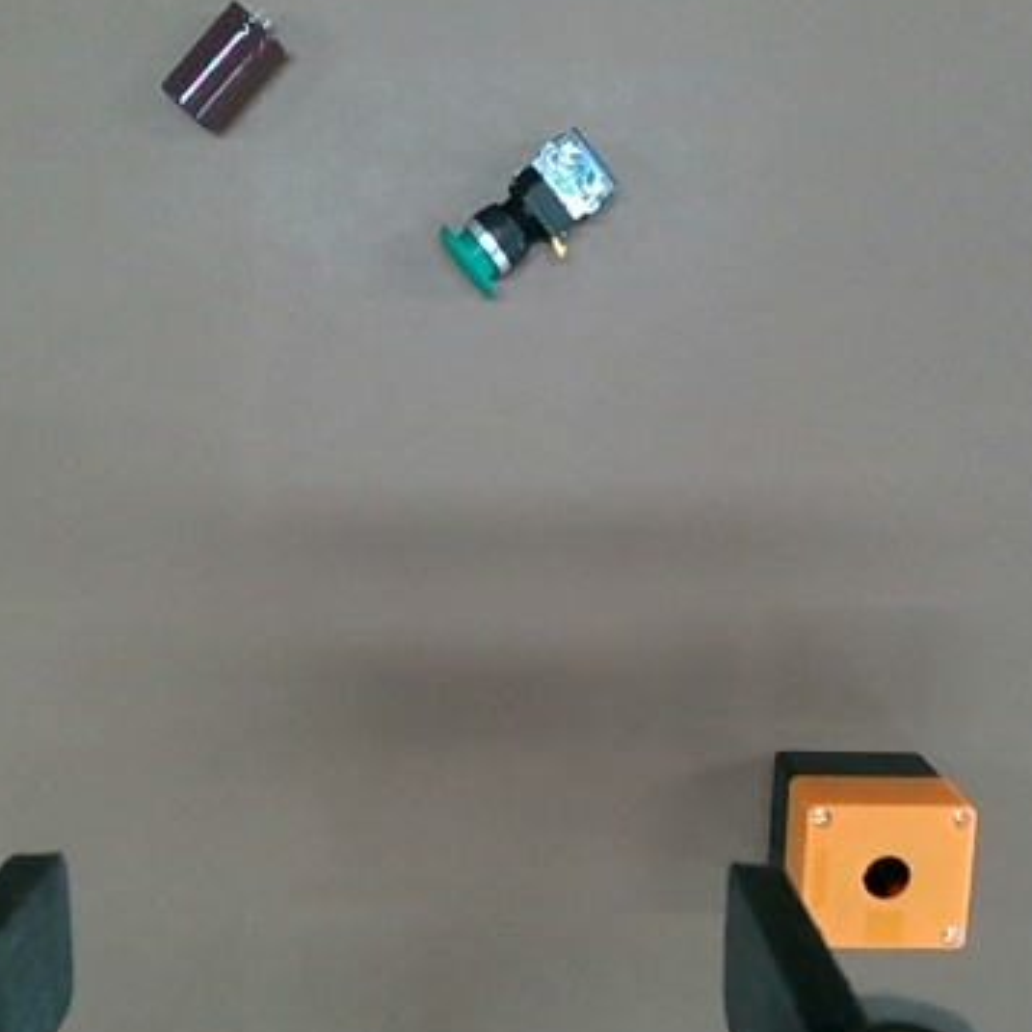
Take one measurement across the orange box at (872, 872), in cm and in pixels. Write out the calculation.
Physical span ~ 8.9 cm
Edges: (870, 947), (876, 757)
Span in pixels = sqrt((876 - 870)**2 + (947 - 757)**2) = 190 px
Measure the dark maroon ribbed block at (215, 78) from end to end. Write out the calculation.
Physical span ~ 5.3 cm
Edges: (188, 110), (266, 21)
Span in pixels = sqrt((266 - 188)**2 + (110 - 21)**2) = 118 px
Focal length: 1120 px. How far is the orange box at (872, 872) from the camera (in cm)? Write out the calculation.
Depth = focal length * physical span / span in pixels = 1120 * 8.9 / 190 = 52.5 cm
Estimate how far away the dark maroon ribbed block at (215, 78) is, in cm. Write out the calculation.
Depth = focal length * physical span / span in pixels = 1120 * 5.3 / 118 = 50.3 cm
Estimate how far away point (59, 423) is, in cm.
54.6
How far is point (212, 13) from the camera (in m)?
0.515
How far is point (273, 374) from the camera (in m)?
0.541
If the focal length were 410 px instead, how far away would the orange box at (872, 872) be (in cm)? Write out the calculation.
Depth = focal length * physical span / span in pixels = 410 * 8.9 / 190 = 19.2 cm
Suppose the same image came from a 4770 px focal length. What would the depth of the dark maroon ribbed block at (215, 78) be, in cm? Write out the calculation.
Depth = focal length * physical span / span in pixels = 4770 * 5.3 / 118 = 214.2 cm
